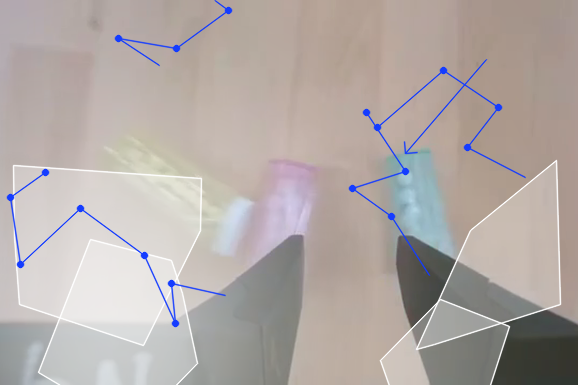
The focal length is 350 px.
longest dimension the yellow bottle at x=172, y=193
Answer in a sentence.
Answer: Taking its longest dimension, the yellow bottle at x=172, y=193 measures about 0.073 m.
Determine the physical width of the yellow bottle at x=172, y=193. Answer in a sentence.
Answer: The yellow bottle at x=172, y=193 is roughly 0.025 m across.
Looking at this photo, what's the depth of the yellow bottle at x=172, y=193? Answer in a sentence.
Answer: In this image, the depth of the yellow bottle at x=172, y=193 is roughly 0.160 m.
